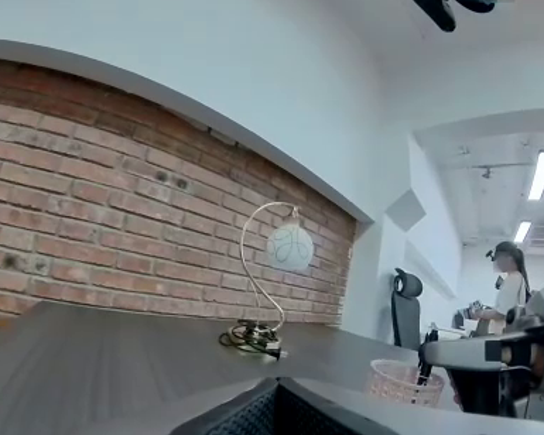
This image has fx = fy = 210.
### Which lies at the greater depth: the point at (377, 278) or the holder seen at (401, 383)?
The point at (377, 278).

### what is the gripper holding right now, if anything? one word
nothing

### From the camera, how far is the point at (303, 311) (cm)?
98.1 cm.

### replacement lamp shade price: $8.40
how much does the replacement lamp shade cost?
the replacement lamp shade costs $8.40.

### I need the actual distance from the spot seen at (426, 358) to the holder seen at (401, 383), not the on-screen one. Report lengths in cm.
3.6 cm.

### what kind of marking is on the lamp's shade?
thin curved dark lines

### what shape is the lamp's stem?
it's a thin curved stem that arches over at the top like a hook.

